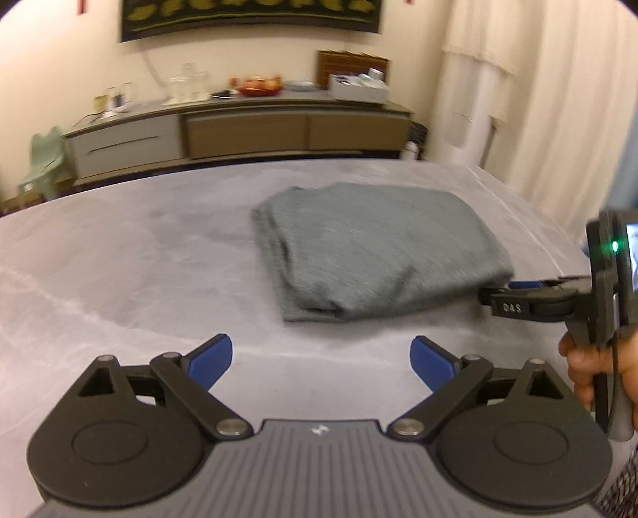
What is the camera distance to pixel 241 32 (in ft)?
3.96

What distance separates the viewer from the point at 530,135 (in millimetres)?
1297

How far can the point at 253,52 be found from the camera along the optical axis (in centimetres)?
131.6

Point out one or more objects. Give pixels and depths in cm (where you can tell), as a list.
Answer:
- dark wooden board (351,66): 146.6 cm
- cream wall (60,59)
- long low sideboard (239,132): 127.7 cm

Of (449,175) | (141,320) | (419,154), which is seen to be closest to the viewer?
(141,320)

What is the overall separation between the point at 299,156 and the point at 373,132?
1.372 feet

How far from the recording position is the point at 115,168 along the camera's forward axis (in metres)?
1.18

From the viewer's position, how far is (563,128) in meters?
1.07

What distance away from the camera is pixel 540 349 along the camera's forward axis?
0.27m

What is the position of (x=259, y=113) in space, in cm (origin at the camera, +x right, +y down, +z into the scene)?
(-30.8, -74.2, 125.2)

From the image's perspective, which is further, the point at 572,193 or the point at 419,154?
the point at 419,154

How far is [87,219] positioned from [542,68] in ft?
6.59

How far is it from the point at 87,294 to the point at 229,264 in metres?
0.18

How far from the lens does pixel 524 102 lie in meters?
1.25

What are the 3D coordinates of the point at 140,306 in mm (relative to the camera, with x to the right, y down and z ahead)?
(-190, 37, 267)

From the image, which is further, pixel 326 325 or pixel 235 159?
pixel 235 159

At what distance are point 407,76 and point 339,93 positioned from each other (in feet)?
2.21

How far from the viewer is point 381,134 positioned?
148.0cm
